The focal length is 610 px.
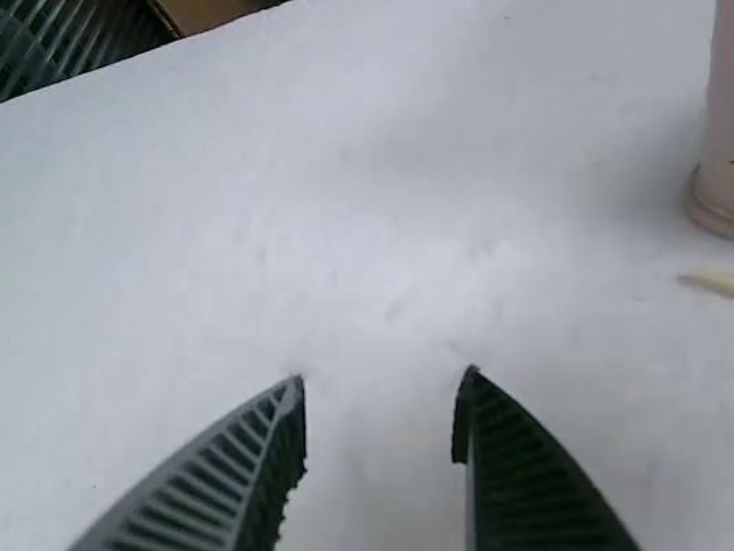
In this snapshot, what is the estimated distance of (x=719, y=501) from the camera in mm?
156

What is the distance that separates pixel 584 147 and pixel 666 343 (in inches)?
3.32

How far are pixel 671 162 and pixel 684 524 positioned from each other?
11.9 cm

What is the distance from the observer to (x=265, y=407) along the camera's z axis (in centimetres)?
12.6

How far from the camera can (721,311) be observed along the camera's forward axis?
182mm

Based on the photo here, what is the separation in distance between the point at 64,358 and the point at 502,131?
217 millimetres

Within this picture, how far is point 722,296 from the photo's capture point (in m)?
0.184

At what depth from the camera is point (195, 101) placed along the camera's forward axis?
0.356m

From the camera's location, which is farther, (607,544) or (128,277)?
(128,277)

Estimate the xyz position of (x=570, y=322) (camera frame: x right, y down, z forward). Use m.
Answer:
(0.064, 0.015, 0.197)

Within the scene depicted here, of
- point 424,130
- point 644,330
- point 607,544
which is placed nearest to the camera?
point 607,544

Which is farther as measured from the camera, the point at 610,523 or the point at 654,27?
the point at 654,27

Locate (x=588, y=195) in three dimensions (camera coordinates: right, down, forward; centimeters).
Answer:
(7.8, -2.8, 22.2)

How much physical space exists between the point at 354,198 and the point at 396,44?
4.04 inches

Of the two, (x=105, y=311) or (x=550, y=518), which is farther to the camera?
(x=105, y=311)

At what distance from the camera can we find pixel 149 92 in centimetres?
38.3

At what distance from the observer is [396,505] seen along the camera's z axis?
18.5cm

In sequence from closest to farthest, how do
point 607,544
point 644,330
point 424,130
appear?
point 607,544 → point 644,330 → point 424,130

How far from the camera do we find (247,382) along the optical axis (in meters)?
0.230

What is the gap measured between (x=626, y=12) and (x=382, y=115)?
11.1 cm

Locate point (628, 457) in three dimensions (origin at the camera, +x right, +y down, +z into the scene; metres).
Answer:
(0.070, 0.049, 0.170)

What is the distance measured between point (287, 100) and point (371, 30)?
6.0 centimetres

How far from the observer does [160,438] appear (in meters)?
0.231
